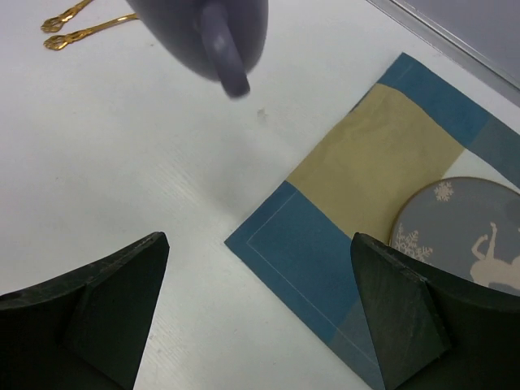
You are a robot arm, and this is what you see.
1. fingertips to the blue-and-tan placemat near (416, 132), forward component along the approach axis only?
0.253 m
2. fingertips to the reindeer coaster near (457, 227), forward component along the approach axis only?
0.141 m
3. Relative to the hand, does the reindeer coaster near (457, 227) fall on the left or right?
Right
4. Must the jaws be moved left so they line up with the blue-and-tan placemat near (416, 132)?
No
